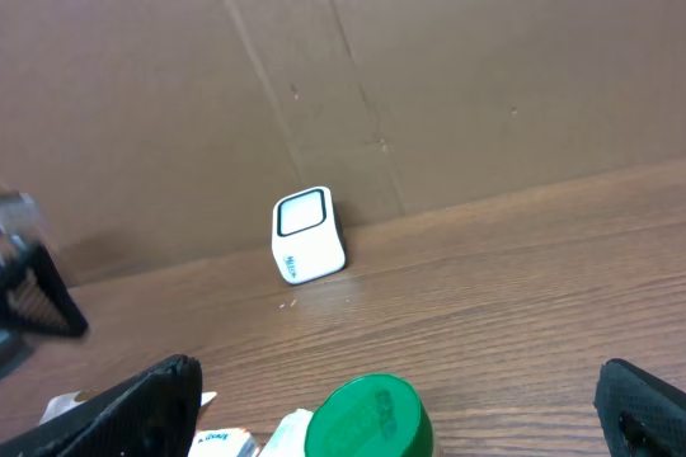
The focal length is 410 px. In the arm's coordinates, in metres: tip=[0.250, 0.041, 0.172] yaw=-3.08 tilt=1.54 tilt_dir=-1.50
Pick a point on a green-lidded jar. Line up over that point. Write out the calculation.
Green-lidded jar: pixel (370, 423)
Where the gripper would land: below the image
Error right in the image ≈ -0.051 m
Error up in the image ≈ 0.079 m
Image right, in the arm's axes = (cos(yaw), sin(yaw)) = (cos(-3.08), sin(-3.08)) = (-0.998, -0.062)
Image up, in the arm's axes = (-sin(yaw), cos(yaw)) = (0.062, -0.998)
Move = error right · image right + error up · image up = -0.051 · (-0.998, -0.062) + 0.079 · (0.062, -0.998) = (0.056, -0.076) m
New position = tip + move = (0.250, 0.041) + (0.056, -0.076) = (0.306, -0.035) m
Distance to move = √(0.056² + (-0.076)²) = 0.094 m
Lined up before moving (within 0.02 m)? 0.094 ≥ 0.02, so no
